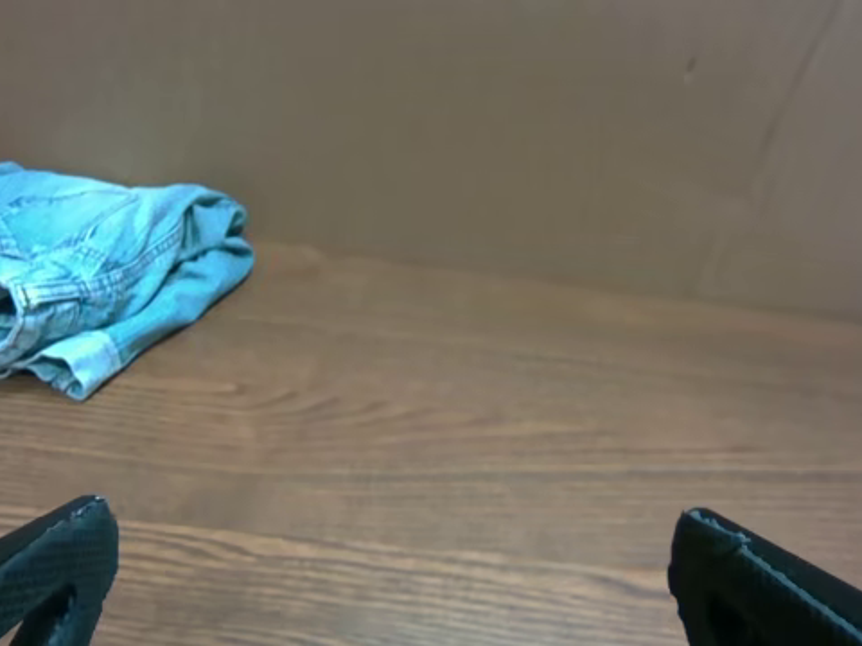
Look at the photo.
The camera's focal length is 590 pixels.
Ignoring sideways offset, the sky-blue garment at pixel (35, 275) is ahead of the fingertips along the approach axis by 248 millimeters.
From the hand's current position, the sky-blue garment at pixel (35, 275) is to the left.
